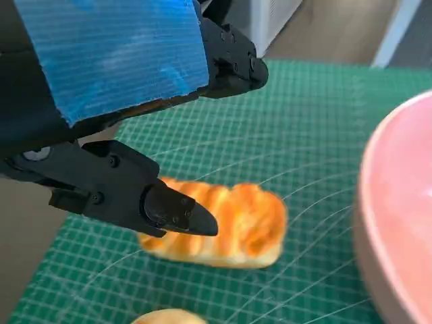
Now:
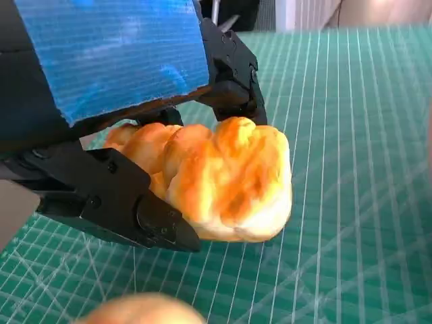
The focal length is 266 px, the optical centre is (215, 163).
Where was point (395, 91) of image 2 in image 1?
[345, 137]
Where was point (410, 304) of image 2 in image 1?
[334, 307]
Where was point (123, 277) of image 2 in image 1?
[142, 291]
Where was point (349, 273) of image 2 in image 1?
[300, 287]
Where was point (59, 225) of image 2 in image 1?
[82, 247]
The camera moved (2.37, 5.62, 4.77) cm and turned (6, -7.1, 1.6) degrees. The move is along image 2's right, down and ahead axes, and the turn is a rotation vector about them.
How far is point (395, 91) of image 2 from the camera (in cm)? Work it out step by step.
Match in image 1: (345, 137)
Lens distortion: small
Corrected for the turn = (345, 137) rotated by (-6, 7.1, -1.6) degrees = (387, 160)
Shift in y = 160 - 91 = 69 px
Pixels from centre = 160 - 163 = -3 px
Depth = (focal length * move down - pixels from centre * move ahead) / shift = (266 * 5.62 - (-3) * 4.77) / 69 = (1494.92 - (-14.31)) / 69 = 1509.23 / 69 = 21.9 cm
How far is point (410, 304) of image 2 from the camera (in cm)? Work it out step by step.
Match in image 1: (334, 307)
Lens distortion: small
Corrected for the turn = (334, 307) rotated by (-6, 7.1, -1.6) degrees = (391, 353)
Shift in y = 353 - 304 = 49 px
Pixels from centre = 353 - 163 = 190 px
Depth = (focal length * move down - pixels from centre * move ahead) / shift = (266 * 5.62 - 190 * 4.77) / 49 = (1494.92 - 906.3) / 49 = 588.62 / 49 = 12.0 cm
